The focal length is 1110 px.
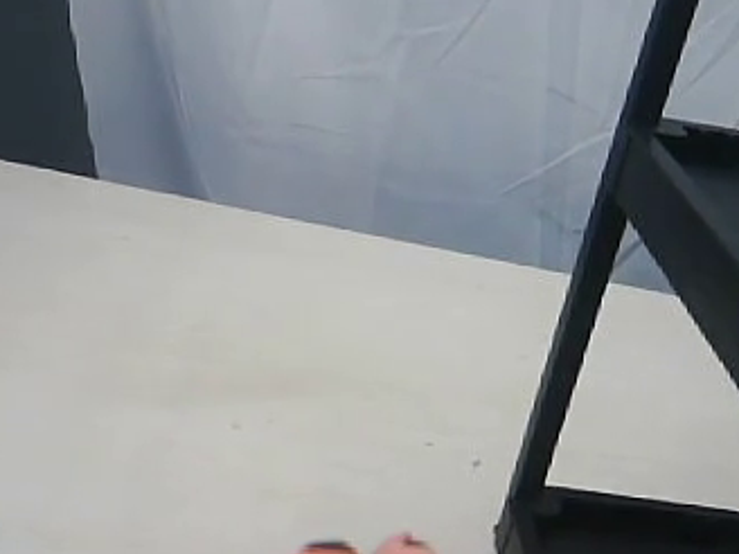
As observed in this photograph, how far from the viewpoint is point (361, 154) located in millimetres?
841

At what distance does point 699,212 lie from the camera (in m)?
0.315

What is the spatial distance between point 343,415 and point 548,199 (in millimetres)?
371

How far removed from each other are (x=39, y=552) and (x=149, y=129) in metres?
0.488

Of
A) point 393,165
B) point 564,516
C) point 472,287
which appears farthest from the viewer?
point 393,165

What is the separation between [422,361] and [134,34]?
1.204 ft

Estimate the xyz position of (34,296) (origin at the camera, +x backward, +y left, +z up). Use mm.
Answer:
(-578, 175, -10)

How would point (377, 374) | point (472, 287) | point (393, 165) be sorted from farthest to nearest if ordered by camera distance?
point (393, 165) > point (472, 287) > point (377, 374)

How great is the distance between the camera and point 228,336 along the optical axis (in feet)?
1.906

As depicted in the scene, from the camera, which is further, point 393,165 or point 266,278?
point 393,165

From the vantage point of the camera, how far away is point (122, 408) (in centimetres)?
50.2

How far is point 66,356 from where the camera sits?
0.533 meters

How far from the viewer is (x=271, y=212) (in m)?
0.835

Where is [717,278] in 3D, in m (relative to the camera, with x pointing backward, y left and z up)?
(-0.295, -0.092, 0.000)

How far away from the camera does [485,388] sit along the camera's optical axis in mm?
593

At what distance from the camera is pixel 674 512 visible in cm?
49.6

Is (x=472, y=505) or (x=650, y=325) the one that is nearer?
(x=472, y=505)

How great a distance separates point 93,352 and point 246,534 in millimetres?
148

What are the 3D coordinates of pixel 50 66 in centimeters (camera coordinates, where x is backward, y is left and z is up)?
(-91.6, 26.1, 17.2)

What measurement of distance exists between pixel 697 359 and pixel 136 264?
13.57 inches

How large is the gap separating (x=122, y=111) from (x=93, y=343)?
1.098ft

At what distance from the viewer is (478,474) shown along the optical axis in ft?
1.695

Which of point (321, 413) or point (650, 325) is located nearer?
point (321, 413)
